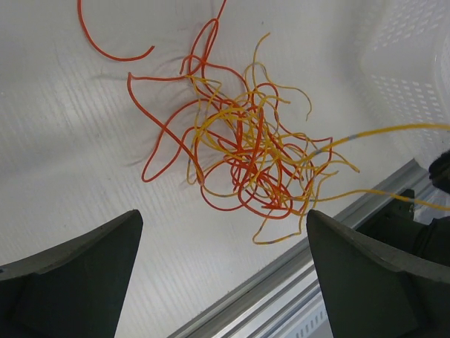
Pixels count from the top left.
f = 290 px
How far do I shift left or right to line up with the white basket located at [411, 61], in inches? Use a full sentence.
The lateral shift required before the jaws line up with the white basket located at [411, 61] is 7.9 inches right.
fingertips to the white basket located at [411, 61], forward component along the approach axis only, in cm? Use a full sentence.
In the gripper's forward direction, the gap from the tips to the white basket located at [411, 61] measures 19.4 centimeters.
